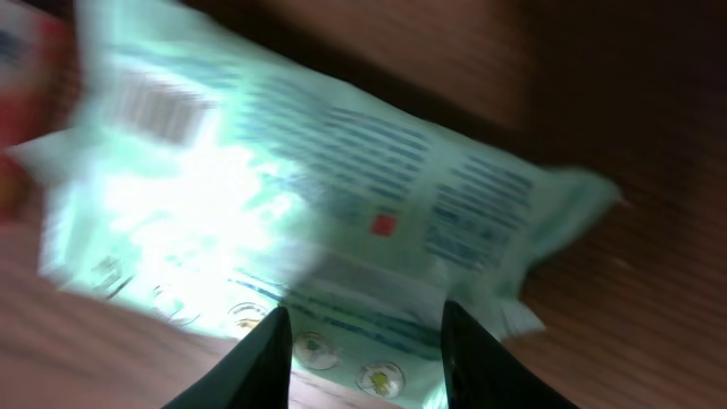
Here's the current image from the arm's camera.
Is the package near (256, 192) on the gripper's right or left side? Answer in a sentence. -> Relative to the end effector, the package near (256, 192) falls on the left.
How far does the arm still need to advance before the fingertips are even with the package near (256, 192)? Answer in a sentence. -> The axial distance from the jaws to the package near (256, 192) is 16 mm.
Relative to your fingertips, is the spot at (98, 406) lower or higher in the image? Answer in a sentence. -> The spot at (98, 406) is lower in the image.
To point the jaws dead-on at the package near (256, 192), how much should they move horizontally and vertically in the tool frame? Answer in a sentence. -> The in-plane displacement from the gripper axis to the package near (256, 192) amounts to 27 mm to the left and 34 mm up.
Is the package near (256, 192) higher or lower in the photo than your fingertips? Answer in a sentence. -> The package near (256, 192) is higher in the photo.
